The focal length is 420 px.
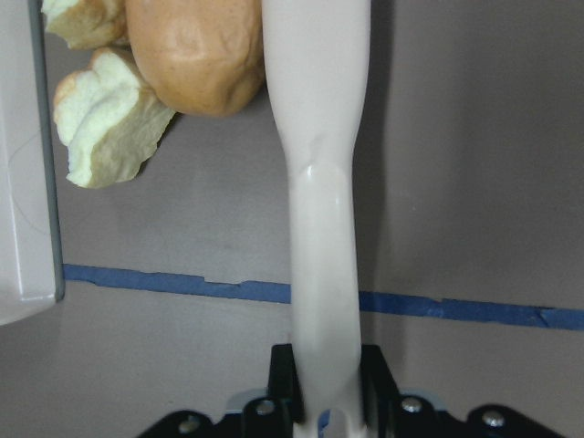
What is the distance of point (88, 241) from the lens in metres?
0.220

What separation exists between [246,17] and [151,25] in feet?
0.121

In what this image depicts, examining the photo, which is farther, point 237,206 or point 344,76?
point 237,206

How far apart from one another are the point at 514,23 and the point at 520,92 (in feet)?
0.103

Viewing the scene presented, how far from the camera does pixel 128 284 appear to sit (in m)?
0.220

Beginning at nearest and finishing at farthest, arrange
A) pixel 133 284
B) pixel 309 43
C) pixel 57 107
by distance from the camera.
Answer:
pixel 309 43 → pixel 57 107 → pixel 133 284

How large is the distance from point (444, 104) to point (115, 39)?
0.151 m

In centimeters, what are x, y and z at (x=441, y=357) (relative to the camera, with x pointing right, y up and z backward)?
(7.2, -6.8, -20.8)

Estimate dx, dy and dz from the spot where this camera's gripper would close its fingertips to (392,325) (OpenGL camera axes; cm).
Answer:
(3.7, 0.5, -4.9)

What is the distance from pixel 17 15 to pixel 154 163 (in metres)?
0.099

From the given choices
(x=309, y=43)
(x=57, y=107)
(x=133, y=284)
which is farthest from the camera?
(x=133, y=284)

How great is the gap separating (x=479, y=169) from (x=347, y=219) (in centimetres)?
9.3

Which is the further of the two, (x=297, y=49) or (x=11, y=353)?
(x=11, y=353)

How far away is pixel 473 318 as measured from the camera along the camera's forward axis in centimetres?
20.5

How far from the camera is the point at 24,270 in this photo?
0.218 metres

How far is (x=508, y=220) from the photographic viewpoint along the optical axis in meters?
0.200

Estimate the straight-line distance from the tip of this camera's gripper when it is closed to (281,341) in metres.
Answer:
0.058

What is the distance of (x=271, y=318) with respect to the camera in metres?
0.214

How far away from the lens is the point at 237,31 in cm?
14.9

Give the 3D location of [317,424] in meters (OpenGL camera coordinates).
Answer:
(0.007, -0.066, -0.136)

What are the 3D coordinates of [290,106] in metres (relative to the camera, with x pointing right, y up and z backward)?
(-0.001, 0.038, -0.142)

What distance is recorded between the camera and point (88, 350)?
22.5 centimetres

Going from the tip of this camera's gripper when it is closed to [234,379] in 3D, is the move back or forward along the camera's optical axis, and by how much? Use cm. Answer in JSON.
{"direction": "forward", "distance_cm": 5.9}

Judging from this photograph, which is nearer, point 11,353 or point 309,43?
point 309,43

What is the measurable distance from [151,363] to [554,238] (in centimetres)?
20.9

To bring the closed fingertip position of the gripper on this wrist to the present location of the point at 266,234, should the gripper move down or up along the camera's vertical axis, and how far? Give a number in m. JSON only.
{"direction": "up", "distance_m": 0.050}

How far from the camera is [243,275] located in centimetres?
21.4
